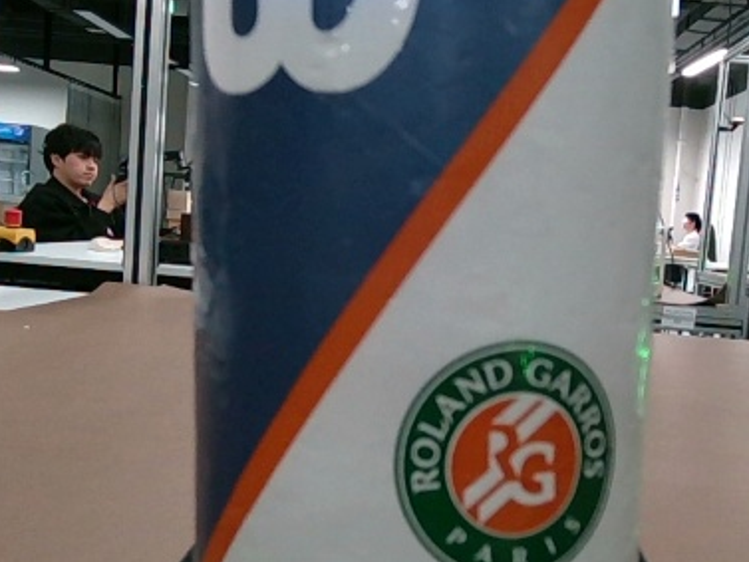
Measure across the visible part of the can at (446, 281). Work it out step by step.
Real size ≈ 5.6 cm
Endpoints: (197, 281), (646, 281)
Size in the image = 646 − 197 = 449 px
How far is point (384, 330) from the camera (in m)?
0.085
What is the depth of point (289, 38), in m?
0.084
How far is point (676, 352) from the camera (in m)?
1.034
